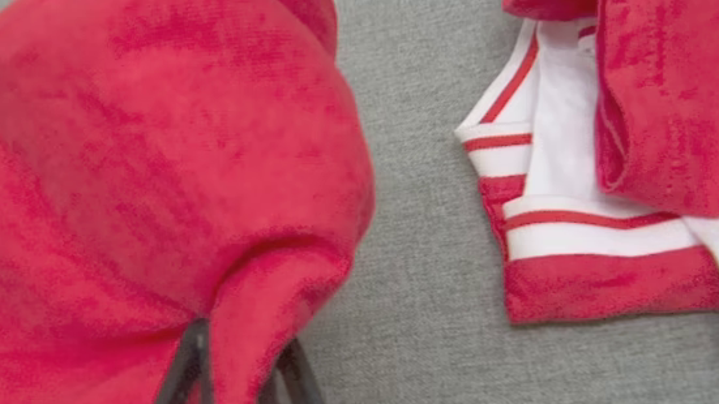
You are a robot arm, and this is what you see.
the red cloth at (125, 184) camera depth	0.09 m.
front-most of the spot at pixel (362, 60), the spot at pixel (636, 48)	The spot at pixel (636, 48).
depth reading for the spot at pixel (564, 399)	0.16 m.
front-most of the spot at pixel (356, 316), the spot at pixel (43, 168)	The spot at pixel (43, 168).
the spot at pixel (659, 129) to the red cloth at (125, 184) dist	0.14 m.
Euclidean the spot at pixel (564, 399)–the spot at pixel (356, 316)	0.05 m.
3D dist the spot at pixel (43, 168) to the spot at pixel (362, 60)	0.16 m.
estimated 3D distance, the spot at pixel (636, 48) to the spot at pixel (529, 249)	0.06 m.
